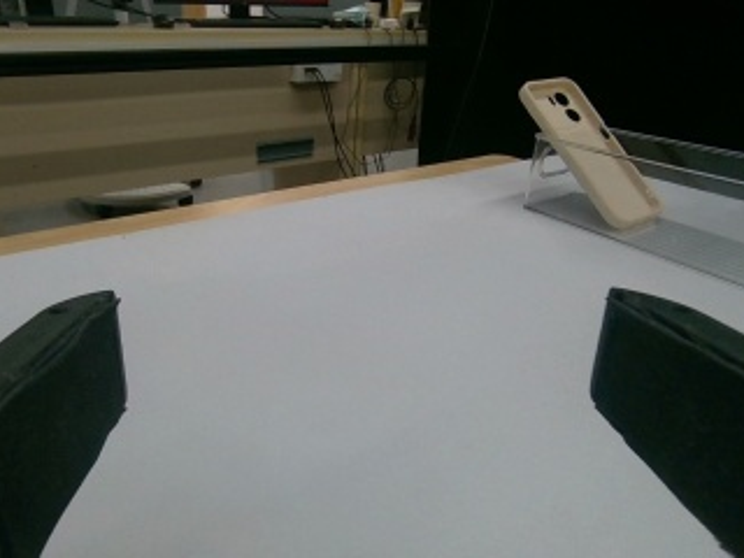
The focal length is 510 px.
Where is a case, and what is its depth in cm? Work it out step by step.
Position in the image: (591, 149)
Edges: (535, 79), (643, 224)
Apparent span = sqrt((643 - 535)**2 + (224 - 79)**2) = 181 px
Physical span ~ 17.5 cm
Depth = focal length * physical span / apparent span = 510 * 17.5 / 181 = 49.3 cm
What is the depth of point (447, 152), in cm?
160.8
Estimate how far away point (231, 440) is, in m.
0.227
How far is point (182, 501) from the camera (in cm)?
19.8
